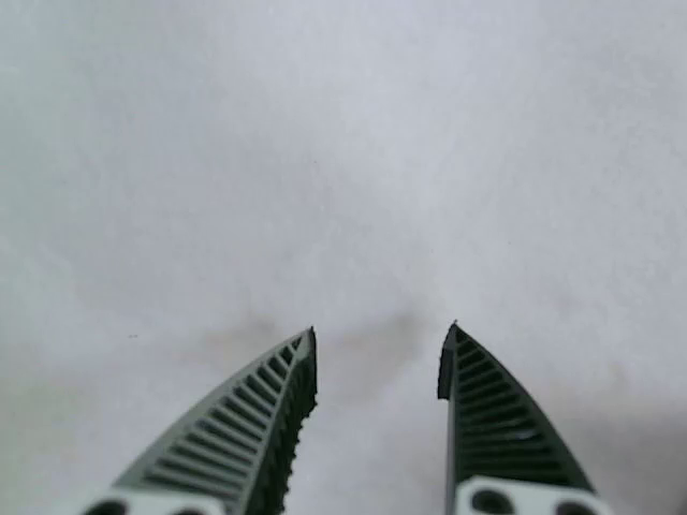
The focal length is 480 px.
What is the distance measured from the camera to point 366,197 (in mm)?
148

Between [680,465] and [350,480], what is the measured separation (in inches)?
4.30

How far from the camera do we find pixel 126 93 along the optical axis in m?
0.140

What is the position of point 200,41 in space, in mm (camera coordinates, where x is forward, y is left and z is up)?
(142, 42, 64)

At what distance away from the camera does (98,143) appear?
5.54 inches

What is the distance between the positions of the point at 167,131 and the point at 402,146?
0.069 meters

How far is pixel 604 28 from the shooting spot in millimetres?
155

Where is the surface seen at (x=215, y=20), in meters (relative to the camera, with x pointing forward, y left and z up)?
(0.143, 0.038, 0.070)

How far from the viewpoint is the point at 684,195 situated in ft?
0.520

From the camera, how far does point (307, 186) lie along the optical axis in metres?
0.146

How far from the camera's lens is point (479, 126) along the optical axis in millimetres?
151

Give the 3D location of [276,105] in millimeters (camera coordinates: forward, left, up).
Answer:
(144, 20, 46)

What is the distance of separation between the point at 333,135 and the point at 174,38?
0.054 meters

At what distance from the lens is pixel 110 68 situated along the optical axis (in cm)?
13.9

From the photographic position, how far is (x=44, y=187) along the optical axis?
14.1cm

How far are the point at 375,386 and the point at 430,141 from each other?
0.078 m

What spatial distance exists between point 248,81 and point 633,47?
12.3cm

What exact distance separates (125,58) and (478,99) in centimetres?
10.6
